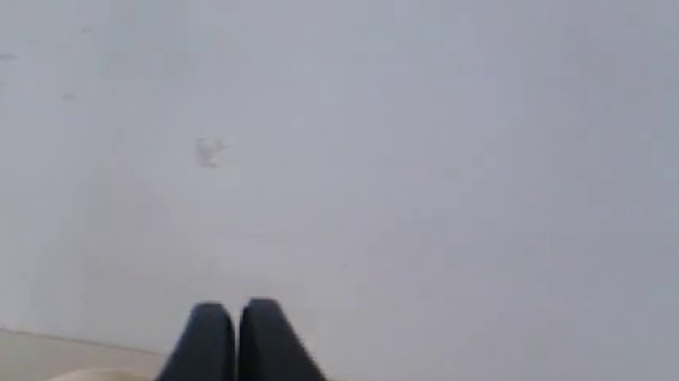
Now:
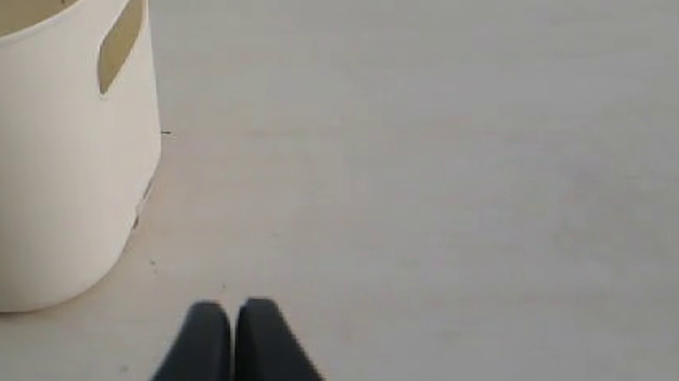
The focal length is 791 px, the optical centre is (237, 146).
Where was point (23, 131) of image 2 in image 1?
out of view
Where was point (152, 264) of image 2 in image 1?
out of view
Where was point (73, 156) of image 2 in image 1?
out of view
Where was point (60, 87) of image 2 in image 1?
out of view
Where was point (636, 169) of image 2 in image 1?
out of view
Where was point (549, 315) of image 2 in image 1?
out of view
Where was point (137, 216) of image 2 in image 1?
out of view
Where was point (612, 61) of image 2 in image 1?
out of view
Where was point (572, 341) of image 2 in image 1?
out of view
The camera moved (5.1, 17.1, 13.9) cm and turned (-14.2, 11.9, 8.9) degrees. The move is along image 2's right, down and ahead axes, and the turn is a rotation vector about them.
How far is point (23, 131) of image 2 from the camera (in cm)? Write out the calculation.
In image 1: out of view, so can't triangulate
Depth by eye ≈ 29.6 cm
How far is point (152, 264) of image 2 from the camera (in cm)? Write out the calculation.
In image 1: out of view, so can't triangulate
Depth by eye ≈ 37.5 cm
